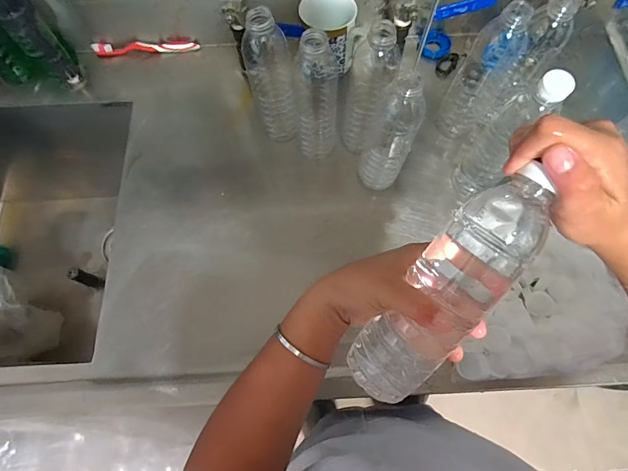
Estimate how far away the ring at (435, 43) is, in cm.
64.8
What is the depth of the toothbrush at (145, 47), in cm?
65.4
